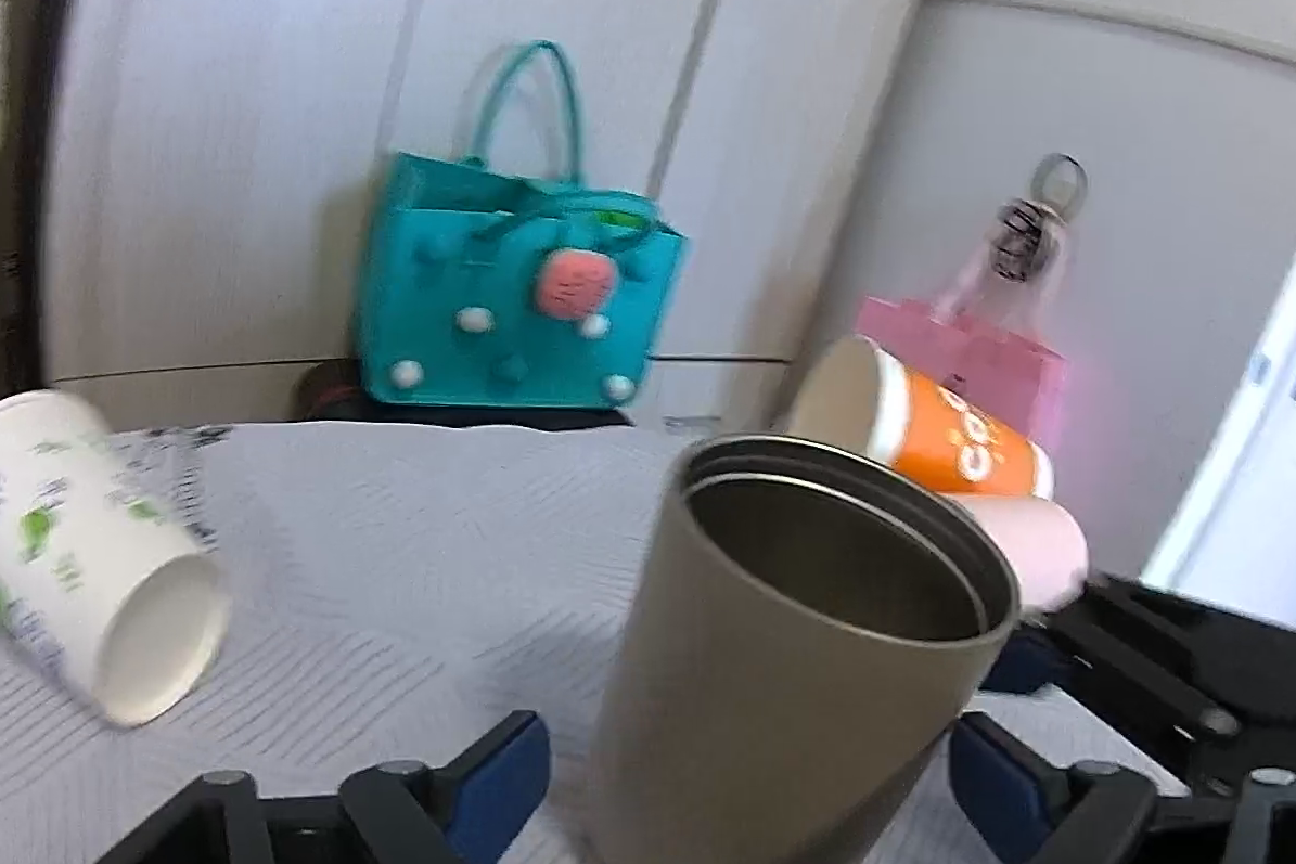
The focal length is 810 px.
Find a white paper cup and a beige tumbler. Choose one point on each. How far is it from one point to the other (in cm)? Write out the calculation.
White paper cup: at (113, 636), depth ≈ 14.7 cm
Beige tumbler: at (818, 617), depth ≈ 13.2 cm
Gap in the image plane ≈ 16.1 cm
Depth gap = 14.7 - 13.2 = 1.5 cm
Straight-line distance = √(gap in the image plane² + depth gap²) = √(16.1² + 1.5²) = 16.2 cm
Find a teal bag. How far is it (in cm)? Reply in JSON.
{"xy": [499, 289], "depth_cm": 67.9}
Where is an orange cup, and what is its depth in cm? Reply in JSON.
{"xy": [860, 402], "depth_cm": 38.7}
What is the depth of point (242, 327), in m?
0.71
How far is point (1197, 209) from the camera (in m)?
0.76
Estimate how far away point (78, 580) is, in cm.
14.2
